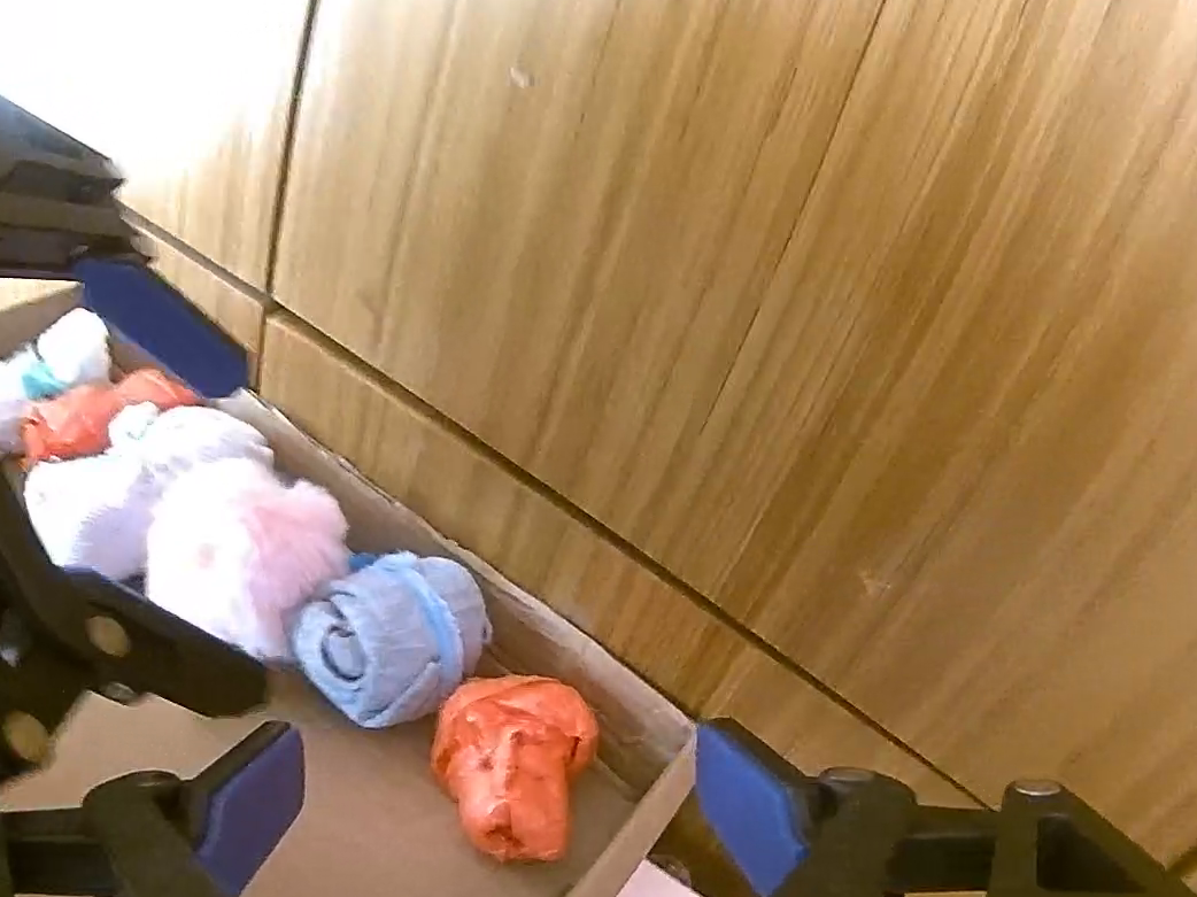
d(the box at <375, 878>, the blue towel at <393, 634>):
6 centimetres
the blue towel at <393, 634>_width:
5 centimetres
the blue towel at <393, 634> depth estimate:
21 centimetres
